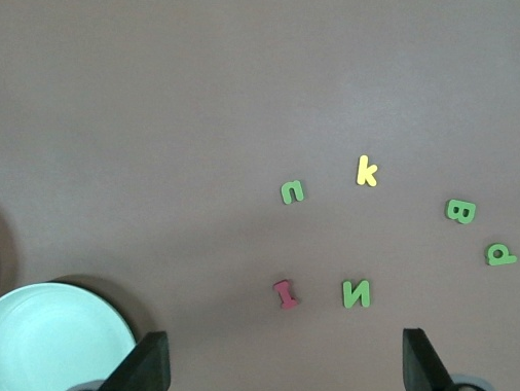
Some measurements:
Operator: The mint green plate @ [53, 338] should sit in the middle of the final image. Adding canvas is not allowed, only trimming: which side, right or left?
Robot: right
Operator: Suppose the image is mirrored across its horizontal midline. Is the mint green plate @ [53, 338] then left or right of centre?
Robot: left
